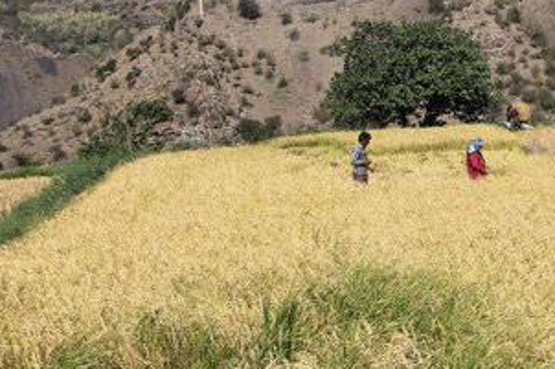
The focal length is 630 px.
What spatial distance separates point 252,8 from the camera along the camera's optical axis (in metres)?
69.4

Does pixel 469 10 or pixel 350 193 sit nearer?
pixel 350 193

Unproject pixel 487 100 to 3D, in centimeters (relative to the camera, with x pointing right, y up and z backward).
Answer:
(1372, 550, -3936)

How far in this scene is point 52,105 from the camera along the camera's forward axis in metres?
65.8

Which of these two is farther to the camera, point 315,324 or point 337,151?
point 337,151

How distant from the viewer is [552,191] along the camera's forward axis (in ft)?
36.6

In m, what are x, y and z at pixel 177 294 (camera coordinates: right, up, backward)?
(-0.91, -1.01, -6.04)

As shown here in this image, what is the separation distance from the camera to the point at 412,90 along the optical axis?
3807 centimetres

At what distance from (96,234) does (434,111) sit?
1292 inches

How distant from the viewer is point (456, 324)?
481 centimetres

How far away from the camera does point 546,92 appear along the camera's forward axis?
54176 mm

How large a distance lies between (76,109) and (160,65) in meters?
8.95

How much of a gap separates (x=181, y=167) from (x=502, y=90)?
4307 cm

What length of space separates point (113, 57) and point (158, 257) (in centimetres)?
6462

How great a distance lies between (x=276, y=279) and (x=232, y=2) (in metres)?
71.0

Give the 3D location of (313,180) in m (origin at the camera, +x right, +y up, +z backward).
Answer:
(0.87, 0.10, -14.79)

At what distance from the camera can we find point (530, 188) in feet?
38.5

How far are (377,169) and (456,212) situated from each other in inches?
315

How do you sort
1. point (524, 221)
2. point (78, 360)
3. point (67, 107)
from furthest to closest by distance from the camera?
point (67, 107), point (524, 221), point (78, 360)

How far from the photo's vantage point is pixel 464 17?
62768mm

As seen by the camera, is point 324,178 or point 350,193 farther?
point 324,178

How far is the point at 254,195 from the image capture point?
515 inches

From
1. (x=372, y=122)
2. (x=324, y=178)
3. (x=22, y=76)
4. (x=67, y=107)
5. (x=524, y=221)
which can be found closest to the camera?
(x=524, y=221)
